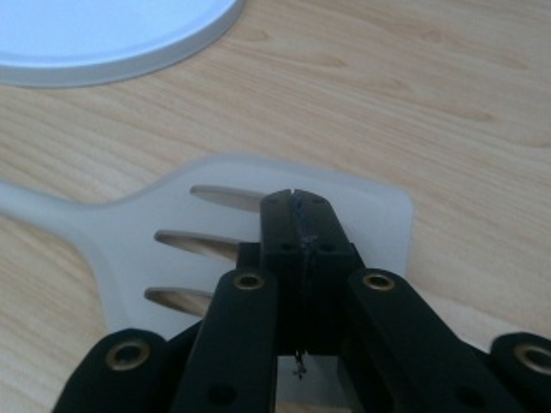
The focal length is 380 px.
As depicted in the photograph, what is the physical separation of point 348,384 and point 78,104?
0.179 meters

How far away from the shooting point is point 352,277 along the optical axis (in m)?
0.076

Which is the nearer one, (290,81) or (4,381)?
(4,381)

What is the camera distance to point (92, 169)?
16.1cm

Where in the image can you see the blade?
(372, 221)

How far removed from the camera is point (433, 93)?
0.211 m

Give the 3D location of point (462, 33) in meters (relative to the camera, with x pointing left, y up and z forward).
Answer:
(-0.120, 0.112, 0.247)

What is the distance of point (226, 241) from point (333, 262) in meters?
0.062

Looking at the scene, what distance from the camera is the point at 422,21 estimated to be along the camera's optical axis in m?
0.250

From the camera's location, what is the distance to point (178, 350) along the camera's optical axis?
63mm

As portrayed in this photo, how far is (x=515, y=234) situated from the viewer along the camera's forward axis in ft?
0.541

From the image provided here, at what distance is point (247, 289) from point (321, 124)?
13.5 centimetres

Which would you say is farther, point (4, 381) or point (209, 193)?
point (209, 193)

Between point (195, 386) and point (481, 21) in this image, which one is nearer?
point (195, 386)

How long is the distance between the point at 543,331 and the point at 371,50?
0.555 ft

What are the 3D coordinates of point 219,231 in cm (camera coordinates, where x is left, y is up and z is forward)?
(2.0, -0.9, 13.5)

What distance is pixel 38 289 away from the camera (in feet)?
0.424

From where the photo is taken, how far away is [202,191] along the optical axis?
0.521 feet
